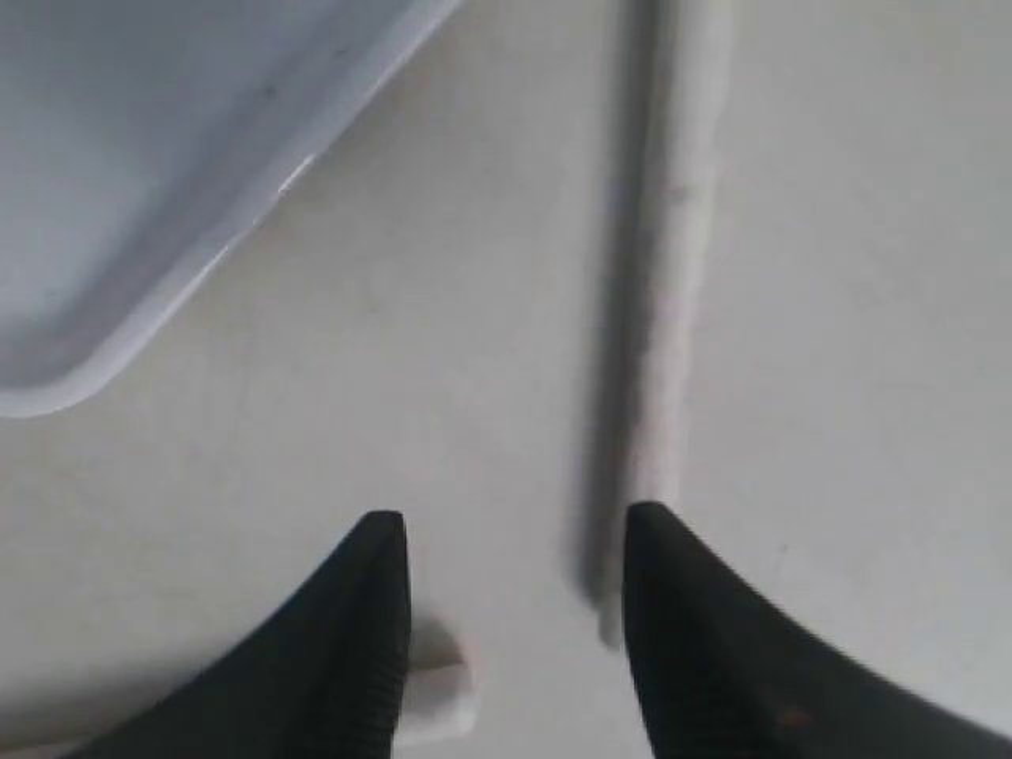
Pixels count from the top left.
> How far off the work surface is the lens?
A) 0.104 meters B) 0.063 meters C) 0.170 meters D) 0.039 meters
C
